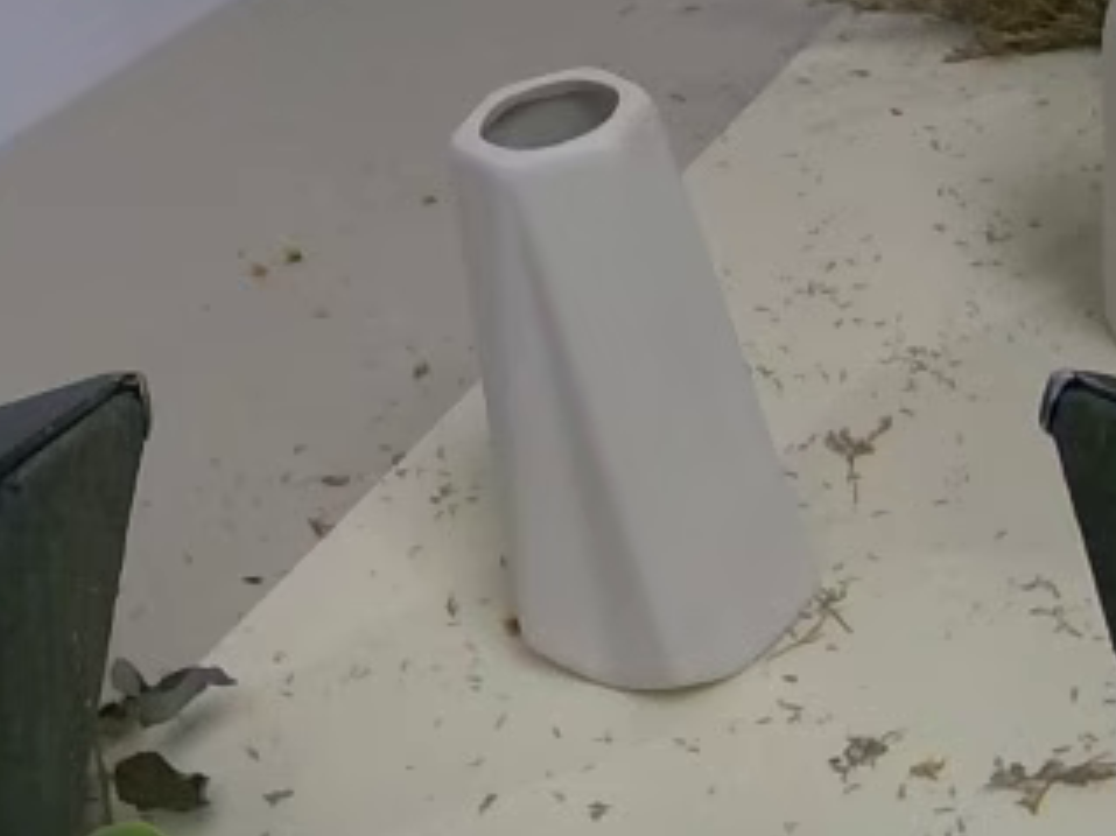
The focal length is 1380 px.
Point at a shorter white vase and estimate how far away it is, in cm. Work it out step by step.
Position in the image: (659, 554)
Endpoints: (538, 82), (689, 683)
Apparent size = √((689 - 538)² + (683 - 82)²) = 620 px
True size ≈ 14.1 cm
Depth = focal length × true size / apparent size = 1380 × 14.1 / 620 = 31.4 cm
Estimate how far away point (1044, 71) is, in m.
0.53
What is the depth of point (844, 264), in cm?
45.4
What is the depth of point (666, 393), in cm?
28.8
